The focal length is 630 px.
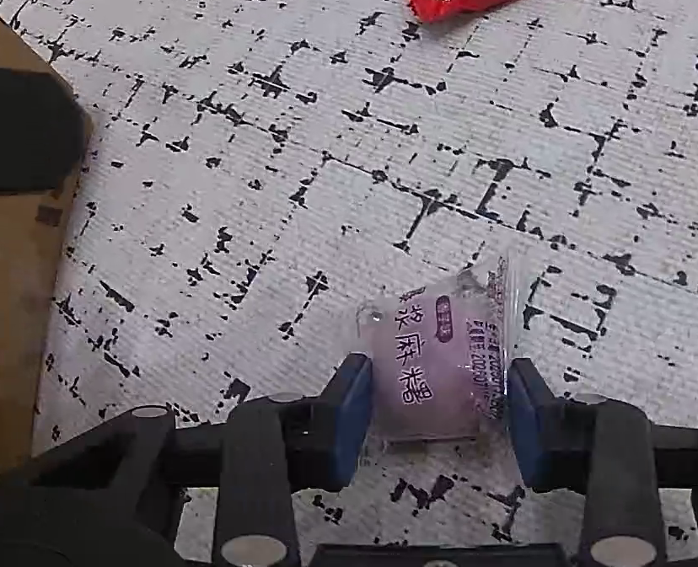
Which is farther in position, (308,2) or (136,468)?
(308,2)

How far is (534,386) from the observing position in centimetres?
11.4

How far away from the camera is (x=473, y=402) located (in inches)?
5.19

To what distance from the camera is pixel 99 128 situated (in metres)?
0.259

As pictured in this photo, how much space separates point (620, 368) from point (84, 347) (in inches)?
7.10

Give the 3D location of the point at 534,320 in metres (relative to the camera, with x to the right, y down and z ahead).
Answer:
(0.050, 0.011, 0.166)

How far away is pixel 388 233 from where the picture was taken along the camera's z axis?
7.67 inches

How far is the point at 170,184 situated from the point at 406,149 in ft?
0.305

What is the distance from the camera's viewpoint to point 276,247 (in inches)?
8.20

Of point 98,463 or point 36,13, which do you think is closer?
point 98,463

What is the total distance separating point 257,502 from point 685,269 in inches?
5.33

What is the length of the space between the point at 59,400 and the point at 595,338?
185 mm

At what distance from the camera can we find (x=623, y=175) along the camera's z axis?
0.172 m

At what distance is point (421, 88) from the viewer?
21.3 centimetres

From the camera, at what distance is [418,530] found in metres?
0.157

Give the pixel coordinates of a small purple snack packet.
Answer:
(433, 367)

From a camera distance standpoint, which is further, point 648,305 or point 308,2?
point 308,2

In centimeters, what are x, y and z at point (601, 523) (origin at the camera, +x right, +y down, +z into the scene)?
(2.7, 2.7, 6.2)
